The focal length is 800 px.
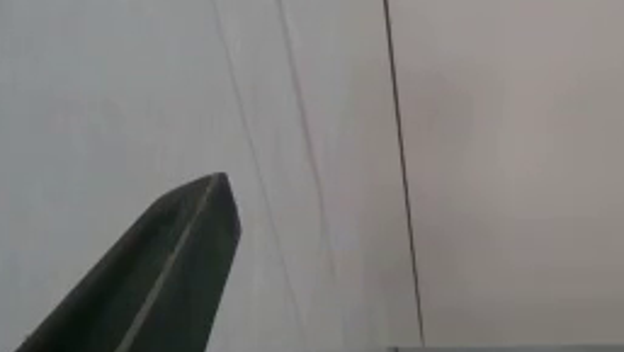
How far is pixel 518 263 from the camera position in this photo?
2.138ft

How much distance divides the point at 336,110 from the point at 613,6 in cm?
19.1

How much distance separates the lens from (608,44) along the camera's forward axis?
50.7cm

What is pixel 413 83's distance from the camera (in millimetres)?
551

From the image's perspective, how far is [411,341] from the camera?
0.74 metres

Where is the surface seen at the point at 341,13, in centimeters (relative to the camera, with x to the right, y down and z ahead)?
(2.1, -10.2, 51.2)

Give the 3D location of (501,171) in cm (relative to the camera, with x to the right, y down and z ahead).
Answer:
(14.5, -0.4, 58.9)

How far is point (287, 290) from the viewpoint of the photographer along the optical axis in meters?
0.37

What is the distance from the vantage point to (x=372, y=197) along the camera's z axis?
0.62 m

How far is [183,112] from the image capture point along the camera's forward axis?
0.24m

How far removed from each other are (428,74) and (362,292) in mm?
171

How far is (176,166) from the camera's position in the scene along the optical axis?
239 mm

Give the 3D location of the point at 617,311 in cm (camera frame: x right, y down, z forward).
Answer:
(27.8, 12.3, 67.7)

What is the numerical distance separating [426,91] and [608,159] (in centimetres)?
14.9

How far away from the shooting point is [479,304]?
27.31 inches
